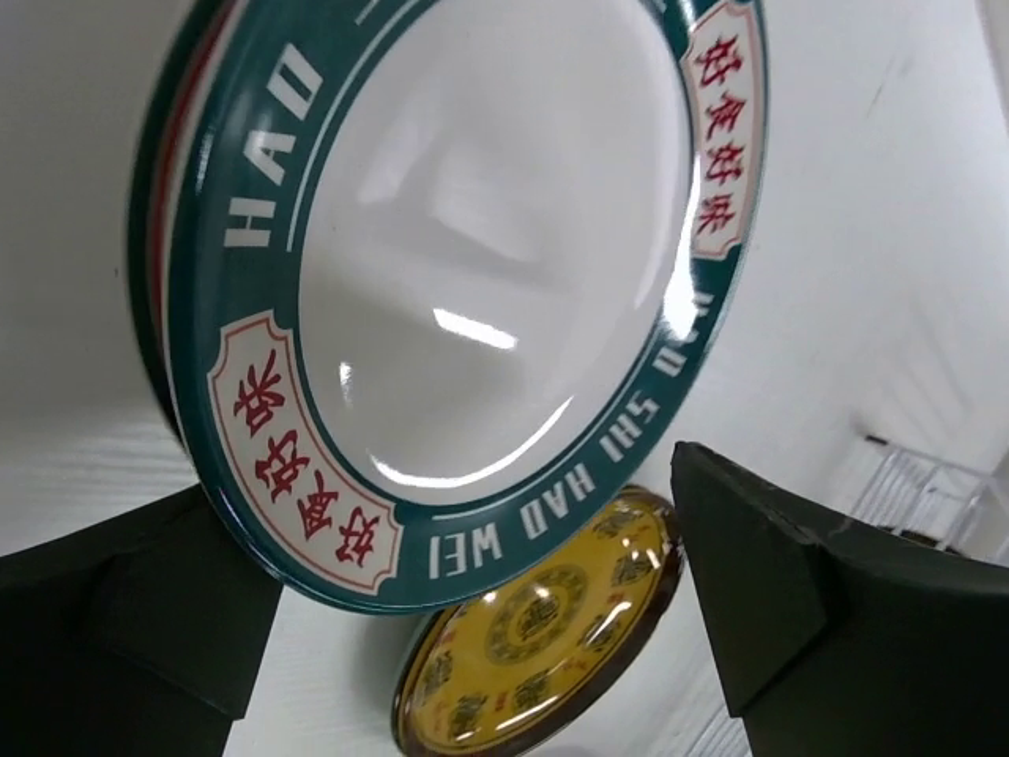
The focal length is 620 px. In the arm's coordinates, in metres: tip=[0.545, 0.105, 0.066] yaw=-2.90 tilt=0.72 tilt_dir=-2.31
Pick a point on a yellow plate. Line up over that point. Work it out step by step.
Yellow plate: at (506, 666)
Going straight down, the gripper lands at: (429, 407)
Offset right in the image ~ 0.036 m
Offset up in the image ~ -0.155 m
Image right, in the arm's axes = (cos(yaw), sin(yaw)) = (cos(-2.90), sin(-2.90)) = (-0.971, -0.239)
Image up, in the arm's axes = (-sin(yaw), cos(yaw)) = (0.239, -0.971)
Move = offset right * image right + offset up * image up = 0.036 * (-0.971, -0.239) + (-0.155) * (0.239, -0.971) = (-0.072, 0.142) m
Goal = tip + move = (0.545, 0.105) + (-0.072, 0.142) = (0.473, 0.247) m
Length of the move = sqrt((-0.072)**2 + 0.142**2) = 0.159 m
Lined up to begin with (within 0.02 m)? 0.159 >= 0.02, so no
